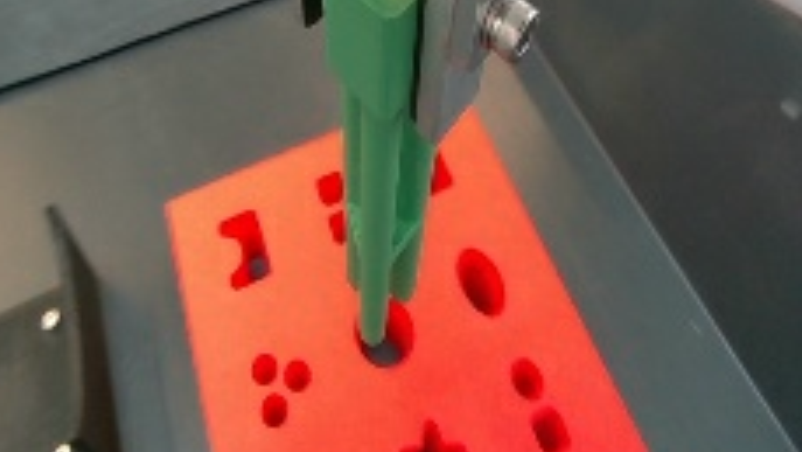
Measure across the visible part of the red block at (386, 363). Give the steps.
Real size: about 22.7 cm
Endpoints: (210, 439), (561, 288)
Size in the image = sqrt((561 - 210)^2 + (439 - 288)^2) = 382 px
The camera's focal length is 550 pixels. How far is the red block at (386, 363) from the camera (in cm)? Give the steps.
Distance = focal length * real size / size in the image = 550 * 22.7 / 382 = 32.7 cm
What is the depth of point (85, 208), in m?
0.435
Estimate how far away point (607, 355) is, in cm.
38.4
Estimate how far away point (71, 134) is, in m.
0.466
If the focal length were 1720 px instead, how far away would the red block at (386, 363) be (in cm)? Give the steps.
Distance = focal length * real size / size in the image = 1720 * 22.7 / 382 = 102.2 cm
